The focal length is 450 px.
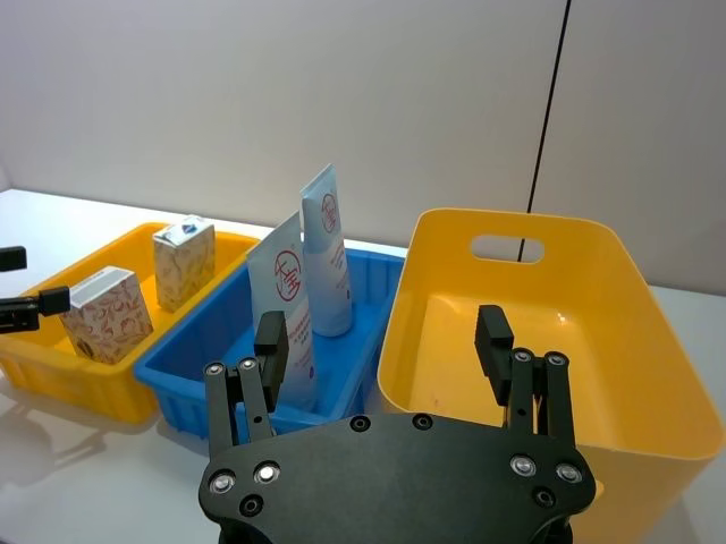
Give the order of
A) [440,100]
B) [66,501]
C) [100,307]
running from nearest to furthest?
[66,501] < [100,307] < [440,100]

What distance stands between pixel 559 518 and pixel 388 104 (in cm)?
54.5

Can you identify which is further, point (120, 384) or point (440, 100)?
point (440, 100)

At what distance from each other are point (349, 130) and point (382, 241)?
0.168 m

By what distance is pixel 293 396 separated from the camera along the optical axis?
355 millimetres

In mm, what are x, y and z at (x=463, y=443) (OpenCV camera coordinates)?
(25, 45, 115)

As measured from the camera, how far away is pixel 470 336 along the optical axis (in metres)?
0.458

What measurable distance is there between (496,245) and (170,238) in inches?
16.33

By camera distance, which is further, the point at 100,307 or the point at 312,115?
the point at 312,115

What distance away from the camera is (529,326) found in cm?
46.2

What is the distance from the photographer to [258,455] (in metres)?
0.115

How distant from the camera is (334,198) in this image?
42.3cm

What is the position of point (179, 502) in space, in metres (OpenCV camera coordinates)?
(-0.136, 0.171, 0.324)

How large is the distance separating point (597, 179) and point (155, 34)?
2.034ft

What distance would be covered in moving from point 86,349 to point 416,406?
29.1cm

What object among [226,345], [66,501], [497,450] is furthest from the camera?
[226,345]

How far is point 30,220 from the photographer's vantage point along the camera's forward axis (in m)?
0.714

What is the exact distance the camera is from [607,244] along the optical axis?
39.2cm

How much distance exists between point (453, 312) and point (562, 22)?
33.8cm

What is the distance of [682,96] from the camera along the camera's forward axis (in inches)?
19.05

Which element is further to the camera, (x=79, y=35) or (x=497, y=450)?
(x=79, y=35)

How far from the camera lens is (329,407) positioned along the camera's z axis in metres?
0.390

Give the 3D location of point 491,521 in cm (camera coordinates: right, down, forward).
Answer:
(2.8, 5.6, 9.7)
